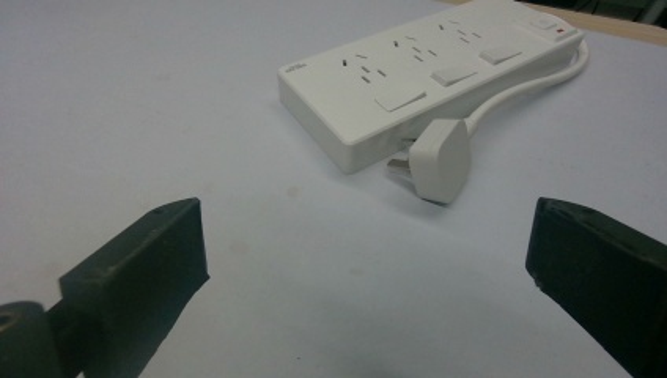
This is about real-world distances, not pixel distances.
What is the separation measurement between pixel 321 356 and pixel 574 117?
22.5cm

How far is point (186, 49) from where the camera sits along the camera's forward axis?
288 mm

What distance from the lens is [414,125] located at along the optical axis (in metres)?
0.201

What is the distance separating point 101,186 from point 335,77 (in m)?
0.153

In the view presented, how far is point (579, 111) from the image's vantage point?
9.27 inches

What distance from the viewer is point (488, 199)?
7.39 inches

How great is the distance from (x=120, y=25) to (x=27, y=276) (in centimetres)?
25.3

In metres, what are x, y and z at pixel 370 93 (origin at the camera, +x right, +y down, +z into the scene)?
(0.023, -0.057, 0.207)

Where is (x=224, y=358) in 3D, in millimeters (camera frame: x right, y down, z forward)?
(-44, 69, 138)

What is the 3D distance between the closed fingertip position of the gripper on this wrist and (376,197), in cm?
7.8

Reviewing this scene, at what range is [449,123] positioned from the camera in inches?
6.90

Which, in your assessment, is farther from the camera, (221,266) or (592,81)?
(592,81)

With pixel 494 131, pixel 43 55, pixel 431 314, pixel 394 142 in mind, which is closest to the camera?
pixel 431 314

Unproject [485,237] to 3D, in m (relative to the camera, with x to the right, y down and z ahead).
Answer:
(0.077, 0.025, 0.173)

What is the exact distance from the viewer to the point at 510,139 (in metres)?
0.218

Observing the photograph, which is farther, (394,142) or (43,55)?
(43,55)

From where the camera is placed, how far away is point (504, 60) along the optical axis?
0.227 metres

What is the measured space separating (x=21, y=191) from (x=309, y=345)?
0.610 ft

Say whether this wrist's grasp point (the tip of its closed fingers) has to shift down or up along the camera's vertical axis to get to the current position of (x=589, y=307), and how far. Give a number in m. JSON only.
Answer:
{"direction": "down", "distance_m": 0.019}

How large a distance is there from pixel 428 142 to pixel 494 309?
82 mm

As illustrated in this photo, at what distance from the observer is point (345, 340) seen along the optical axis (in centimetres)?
14.3

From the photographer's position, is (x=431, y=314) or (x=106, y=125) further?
(x=106, y=125)

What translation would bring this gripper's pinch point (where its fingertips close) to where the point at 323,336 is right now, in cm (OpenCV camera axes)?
(-1.3, 5.6, 3.1)

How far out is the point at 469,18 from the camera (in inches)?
10.42

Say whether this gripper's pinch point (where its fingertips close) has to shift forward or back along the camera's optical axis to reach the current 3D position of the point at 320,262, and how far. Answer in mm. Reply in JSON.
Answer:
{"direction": "forward", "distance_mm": 53}

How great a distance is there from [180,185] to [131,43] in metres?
0.183

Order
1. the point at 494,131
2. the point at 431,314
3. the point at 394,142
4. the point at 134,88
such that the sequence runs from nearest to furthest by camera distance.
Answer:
the point at 431,314
the point at 394,142
the point at 494,131
the point at 134,88
